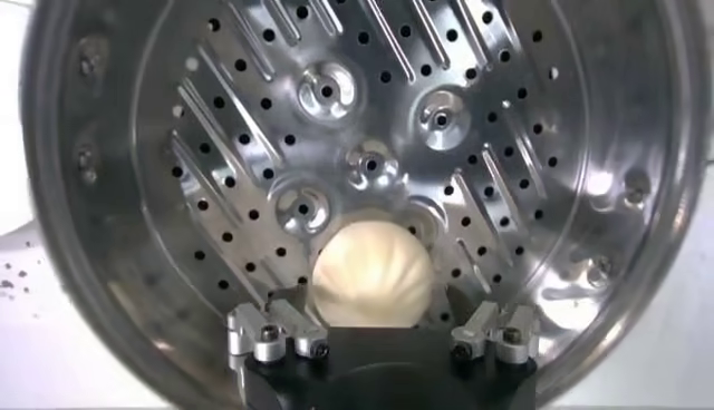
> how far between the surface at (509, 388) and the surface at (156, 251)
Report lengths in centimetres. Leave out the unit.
20.0
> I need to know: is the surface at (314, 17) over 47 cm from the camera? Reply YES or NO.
NO
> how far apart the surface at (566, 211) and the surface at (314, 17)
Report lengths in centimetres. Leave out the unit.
19.8
